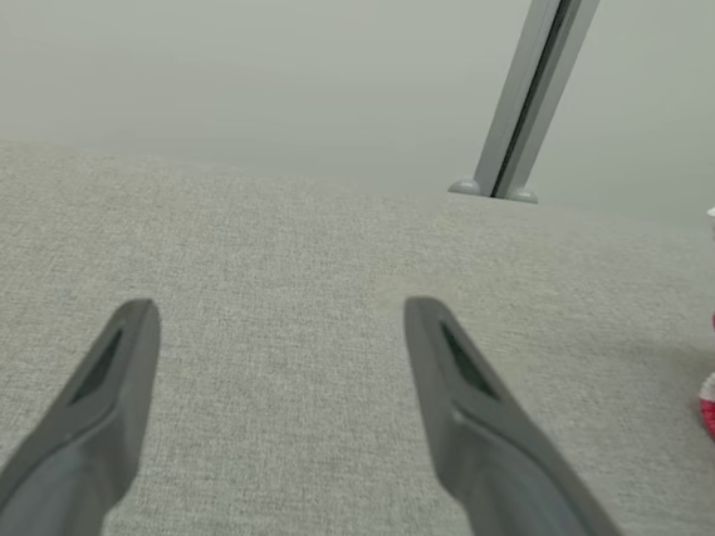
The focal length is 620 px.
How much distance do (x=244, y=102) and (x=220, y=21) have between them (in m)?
0.093

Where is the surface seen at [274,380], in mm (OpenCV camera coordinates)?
(-33, 45, 242)

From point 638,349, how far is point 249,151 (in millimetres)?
548

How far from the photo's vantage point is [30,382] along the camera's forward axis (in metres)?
0.218

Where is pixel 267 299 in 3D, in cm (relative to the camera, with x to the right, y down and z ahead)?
(-4.3, 1.5, 28.5)

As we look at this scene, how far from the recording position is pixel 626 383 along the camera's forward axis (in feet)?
0.922

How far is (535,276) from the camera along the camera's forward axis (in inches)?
13.80

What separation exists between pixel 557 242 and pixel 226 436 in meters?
0.261

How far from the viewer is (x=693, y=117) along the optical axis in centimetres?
74.9

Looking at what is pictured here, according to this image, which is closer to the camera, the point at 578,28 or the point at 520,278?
the point at 520,278

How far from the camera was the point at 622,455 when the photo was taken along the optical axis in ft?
0.804

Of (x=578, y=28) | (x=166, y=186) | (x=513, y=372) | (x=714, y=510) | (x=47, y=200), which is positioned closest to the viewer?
(x=714, y=510)

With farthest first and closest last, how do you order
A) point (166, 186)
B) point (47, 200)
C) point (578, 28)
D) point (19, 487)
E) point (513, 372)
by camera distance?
point (578, 28) > point (166, 186) > point (47, 200) > point (513, 372) > point (19, 487)

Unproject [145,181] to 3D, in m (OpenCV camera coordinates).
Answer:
(-0.136, -0.055, 0.381)

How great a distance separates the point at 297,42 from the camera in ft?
2.242

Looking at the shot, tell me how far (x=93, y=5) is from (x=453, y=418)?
0.710 m

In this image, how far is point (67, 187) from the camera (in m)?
0.355

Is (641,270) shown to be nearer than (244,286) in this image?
No

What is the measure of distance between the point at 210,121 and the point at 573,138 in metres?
0.434

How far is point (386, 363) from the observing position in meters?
0.262

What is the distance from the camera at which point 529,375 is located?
0.271 m

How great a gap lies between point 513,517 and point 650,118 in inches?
30.62

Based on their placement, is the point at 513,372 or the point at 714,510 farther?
the point at 513,372
